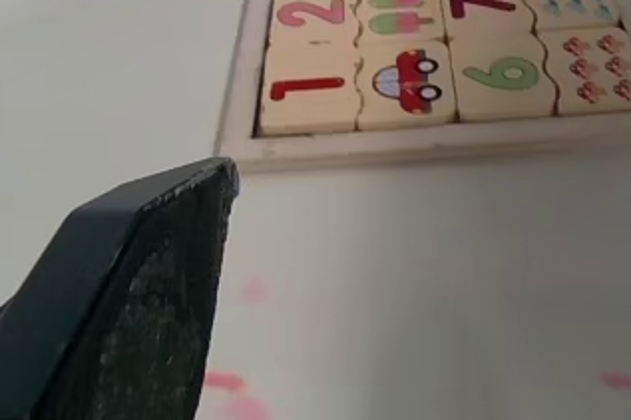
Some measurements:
To reach the puzzle board located at 438,8, which way would the number tile need to slide across the image, right or left?
Answer:
right
If the puzzle board located at 438,8 were slid to the number tile, which way would it move in the image, down or up?
Answer:
down
With the gripper camera view in mind, would the number tile be narrower than 1.4 cm? Yes or no?
Answer:
no
